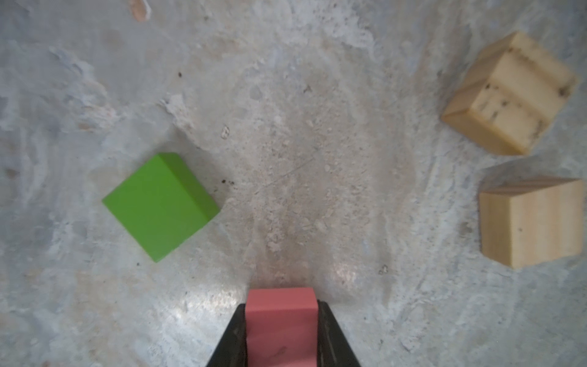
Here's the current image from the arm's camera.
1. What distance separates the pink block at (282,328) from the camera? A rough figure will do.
~8 cm
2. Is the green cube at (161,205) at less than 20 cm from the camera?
Yes
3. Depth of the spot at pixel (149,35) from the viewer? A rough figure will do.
~8 cm
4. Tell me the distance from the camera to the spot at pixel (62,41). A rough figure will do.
~8 cm
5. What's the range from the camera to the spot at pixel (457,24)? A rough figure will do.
~8 cm
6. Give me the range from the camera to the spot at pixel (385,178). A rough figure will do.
~9 cm
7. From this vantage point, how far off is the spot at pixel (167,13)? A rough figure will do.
~8 cm
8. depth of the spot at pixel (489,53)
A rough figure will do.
~8 cm
